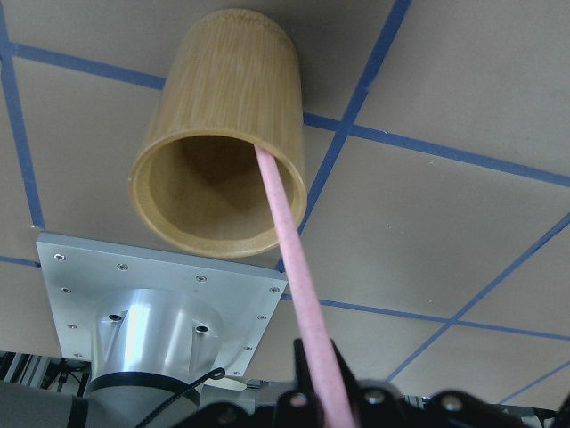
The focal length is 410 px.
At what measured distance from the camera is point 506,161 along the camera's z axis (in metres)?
0.333

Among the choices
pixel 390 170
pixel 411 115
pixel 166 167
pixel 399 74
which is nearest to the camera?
pixel 166 167

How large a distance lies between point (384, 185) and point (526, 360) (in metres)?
0.435

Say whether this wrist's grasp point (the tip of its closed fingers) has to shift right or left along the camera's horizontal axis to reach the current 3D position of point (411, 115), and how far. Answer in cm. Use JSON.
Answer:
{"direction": "right", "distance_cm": 7.8}

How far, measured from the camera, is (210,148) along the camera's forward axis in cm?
26.0

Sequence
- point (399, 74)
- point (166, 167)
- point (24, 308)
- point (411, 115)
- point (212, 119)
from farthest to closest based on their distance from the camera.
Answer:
point (24, 308) > point (411, 115) > point (399, 74) > point (166, 167) > point (212, 119)

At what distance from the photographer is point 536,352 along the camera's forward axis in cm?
58.2

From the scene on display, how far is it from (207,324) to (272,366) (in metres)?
0.191

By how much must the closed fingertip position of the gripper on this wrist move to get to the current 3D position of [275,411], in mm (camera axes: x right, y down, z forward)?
(-15, -8, -53)

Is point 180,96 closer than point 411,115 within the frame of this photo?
Yes

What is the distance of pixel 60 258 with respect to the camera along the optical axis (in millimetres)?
406

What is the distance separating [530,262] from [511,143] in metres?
0.173

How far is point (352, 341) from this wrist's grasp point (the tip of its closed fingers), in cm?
41.9

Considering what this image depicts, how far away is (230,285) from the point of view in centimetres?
44.2

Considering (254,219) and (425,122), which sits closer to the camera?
(254,219)

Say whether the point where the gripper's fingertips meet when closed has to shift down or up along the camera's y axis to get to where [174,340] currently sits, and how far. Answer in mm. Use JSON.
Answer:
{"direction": "down", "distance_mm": 75}

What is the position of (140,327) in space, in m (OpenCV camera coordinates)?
(-0.156, 0.121, 0.429)

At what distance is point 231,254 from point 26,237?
0.291 metres

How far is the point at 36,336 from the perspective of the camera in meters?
0.542

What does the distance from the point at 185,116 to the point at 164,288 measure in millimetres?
315

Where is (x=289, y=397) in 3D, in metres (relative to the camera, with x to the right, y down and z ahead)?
(0.000, 0.050, 0.112)

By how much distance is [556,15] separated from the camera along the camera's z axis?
0.822ft

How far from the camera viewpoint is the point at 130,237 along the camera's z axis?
40.1 centimetres

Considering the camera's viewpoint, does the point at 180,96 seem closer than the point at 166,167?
Yes

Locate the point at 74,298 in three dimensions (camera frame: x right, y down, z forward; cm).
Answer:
(-24.0, 9.7, 45.8)

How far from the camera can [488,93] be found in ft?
0.948
